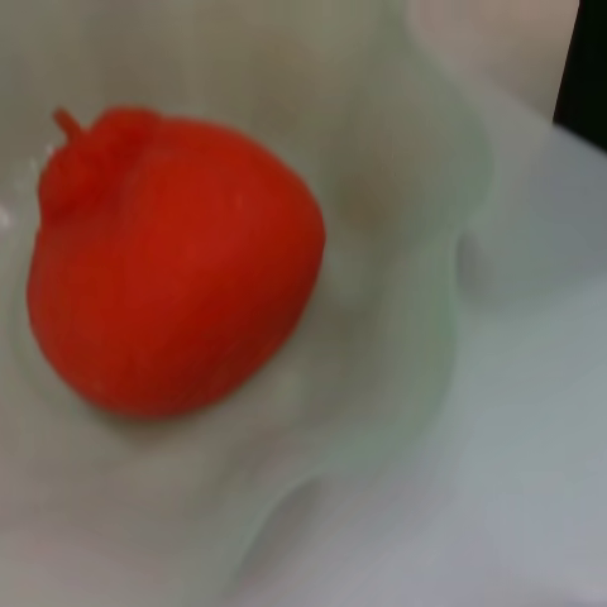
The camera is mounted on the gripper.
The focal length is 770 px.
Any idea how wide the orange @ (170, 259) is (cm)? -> 7.7
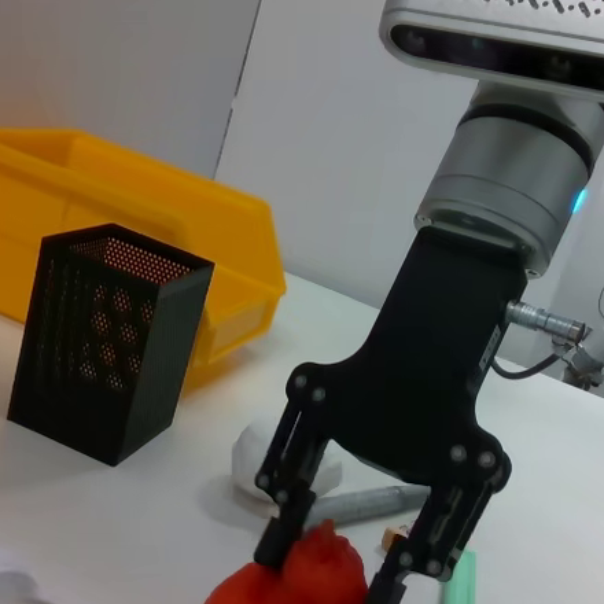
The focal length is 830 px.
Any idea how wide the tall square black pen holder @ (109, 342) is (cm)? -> 9.8
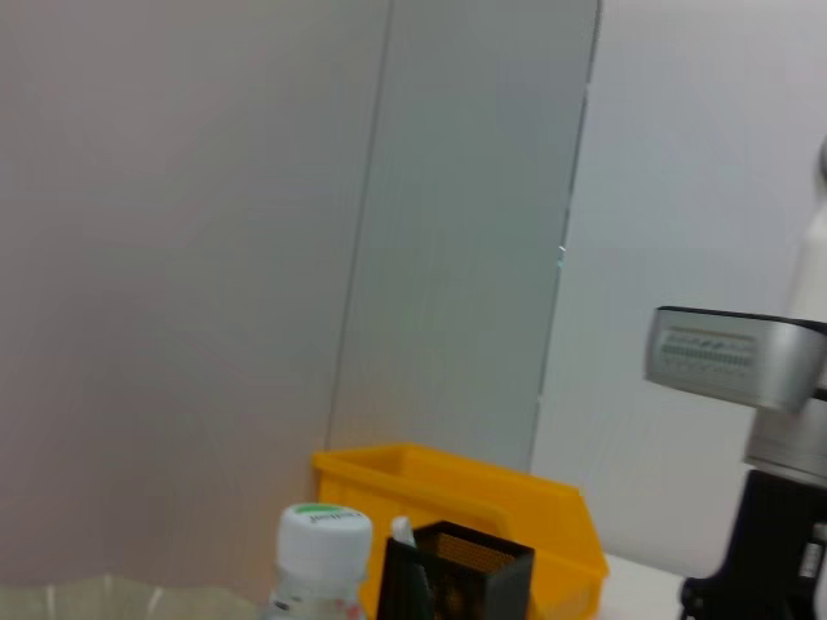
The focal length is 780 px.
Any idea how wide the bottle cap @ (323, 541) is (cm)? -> 3.1
